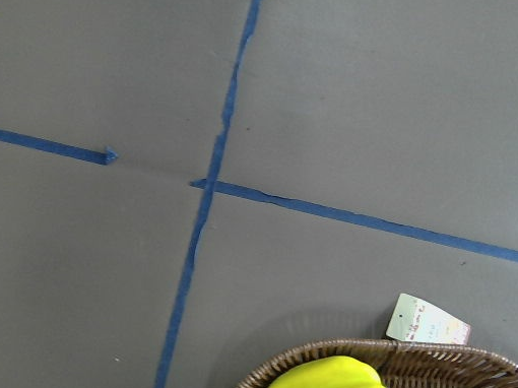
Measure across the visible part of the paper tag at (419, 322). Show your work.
True span ≈ 7.2 cm
Endpoints: (393, 314), (467, 338)
Span in the image = √((467 − 393)² + (338 − 314)²) = 78 px
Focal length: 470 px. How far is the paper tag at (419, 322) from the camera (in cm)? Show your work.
Distance from the camera = focal length × true span ÷ span in the image = 470 × 7.2 ÷ 78 = 43.4 cm
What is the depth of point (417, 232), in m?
0.430
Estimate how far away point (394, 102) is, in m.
0.435
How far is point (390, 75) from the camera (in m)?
0.436
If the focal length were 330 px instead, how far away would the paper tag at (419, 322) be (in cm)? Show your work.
Distance from the camera = focal length × true span ÷ span in the image = 330 × 7.2 ÷ 78 = 30.5 cm
